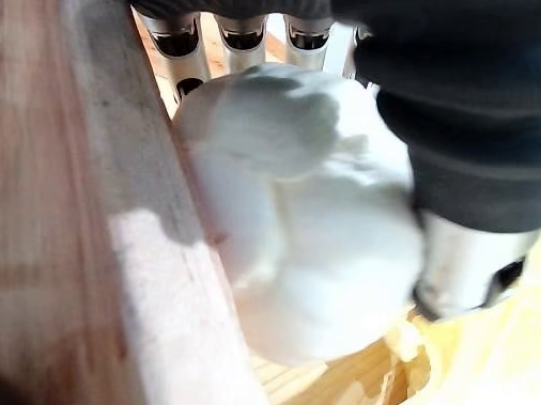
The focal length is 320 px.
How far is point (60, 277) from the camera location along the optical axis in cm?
6.6

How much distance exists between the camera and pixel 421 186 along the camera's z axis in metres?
0.07

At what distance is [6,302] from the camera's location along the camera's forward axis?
0.08 m

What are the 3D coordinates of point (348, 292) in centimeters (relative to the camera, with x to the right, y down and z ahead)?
(1.8, 2.1, 7.6)

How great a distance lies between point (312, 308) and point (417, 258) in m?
0.03

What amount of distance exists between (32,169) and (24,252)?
2.0 cm

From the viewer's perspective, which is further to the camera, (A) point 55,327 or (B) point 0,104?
(B) point 0,104

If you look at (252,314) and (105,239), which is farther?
(252,314)

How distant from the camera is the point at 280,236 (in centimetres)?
7.8

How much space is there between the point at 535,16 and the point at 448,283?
0.187ft

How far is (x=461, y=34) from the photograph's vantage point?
4.6 cm

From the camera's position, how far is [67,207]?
2.63 inches

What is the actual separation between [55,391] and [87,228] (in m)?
0.03

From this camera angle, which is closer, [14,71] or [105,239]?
[105,239]

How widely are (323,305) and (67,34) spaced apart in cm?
8.5

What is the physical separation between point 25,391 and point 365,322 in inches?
3.03

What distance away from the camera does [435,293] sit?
0.08 meters

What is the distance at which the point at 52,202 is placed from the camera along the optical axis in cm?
7.2

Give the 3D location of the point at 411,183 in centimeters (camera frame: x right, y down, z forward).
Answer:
(3.3, -0.5, 7.4)

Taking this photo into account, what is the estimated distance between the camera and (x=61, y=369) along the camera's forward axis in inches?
2.50

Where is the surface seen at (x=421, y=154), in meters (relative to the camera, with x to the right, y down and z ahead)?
(0.029, -0.009, 0.060)
